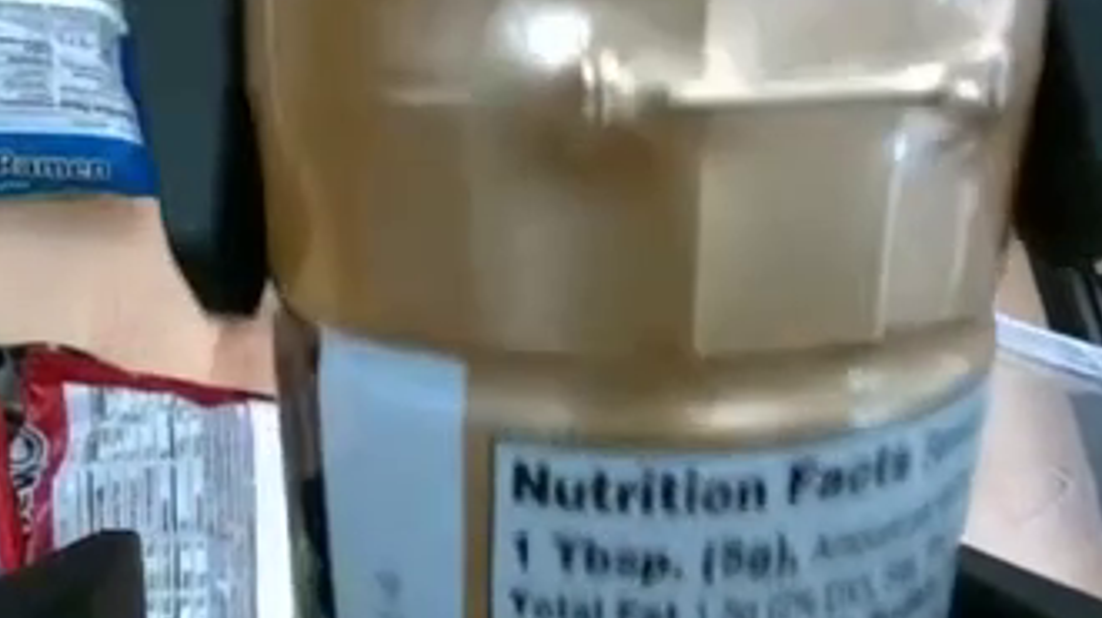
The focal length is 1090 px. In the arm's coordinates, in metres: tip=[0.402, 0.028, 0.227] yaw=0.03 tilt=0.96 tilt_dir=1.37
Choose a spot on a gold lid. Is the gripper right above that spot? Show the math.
Gold lid: at (652, 88)
Going straight down, the gripper lands at: (527, 579)
Offset right in the image: about -0.017 m (as if seen from straight overhead; perspective puts the point's pixel right of the landing spot)
Offset up in the image: about 0.004 m
Image right, in the arm's axes = (cos(yaw), sin(yaw)) = (cos(0.03), sin(0.03)) = (1.000, 0.030)
Image up, in the arm's axes = (-sin(yaw), cos(yaw)) = (-0.030, 1.000)
Move = offset right * image right + offset up * image up = -0.017 * (1.000, 0.030) + 0.004 * (-0.030, 1.000) = (-0.017, 0.003) m
New position = tip + move = (0.402, 0.028) + (-0.017, 0.003) = (0.385, 0.031) m
Distance to move = sqrt((-0.017)^2 + 0.003^2) = 0.017 m
Lined up (within 0.02 m)? 0.017 < 0.02, so yes
